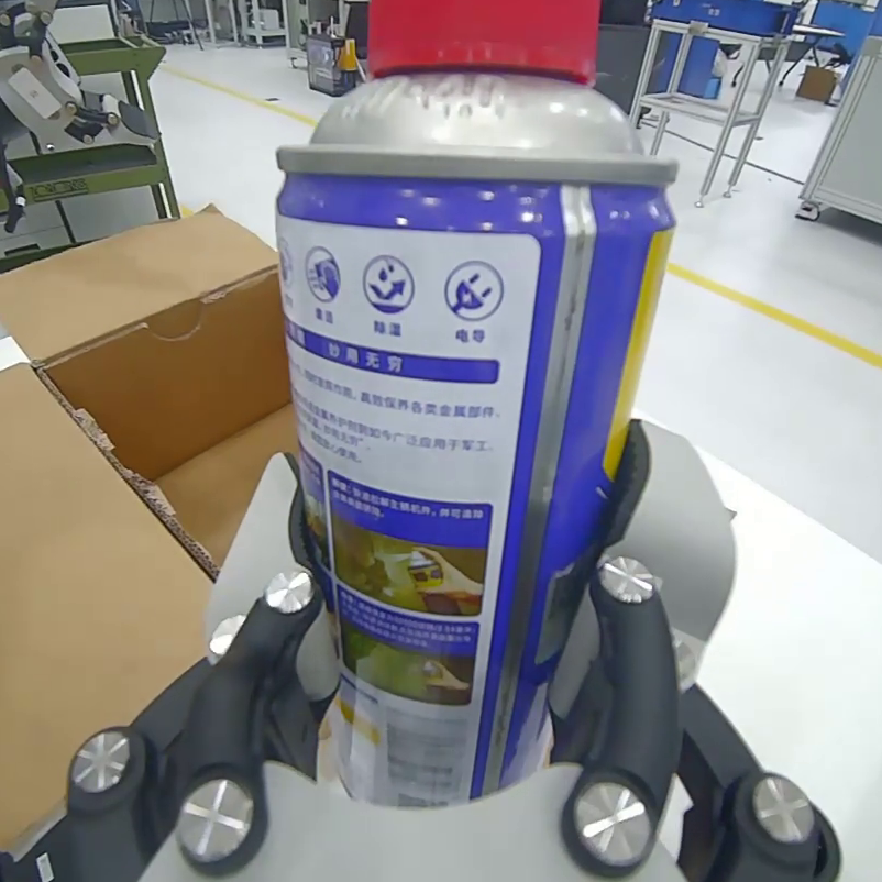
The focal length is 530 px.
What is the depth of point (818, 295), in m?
2.184
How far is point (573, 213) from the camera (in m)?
0.065
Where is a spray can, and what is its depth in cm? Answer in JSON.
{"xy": [472, 228], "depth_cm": 6.4}
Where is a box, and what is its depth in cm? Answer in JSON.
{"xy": [56, 510], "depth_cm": 27.9}
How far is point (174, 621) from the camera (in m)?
0.241
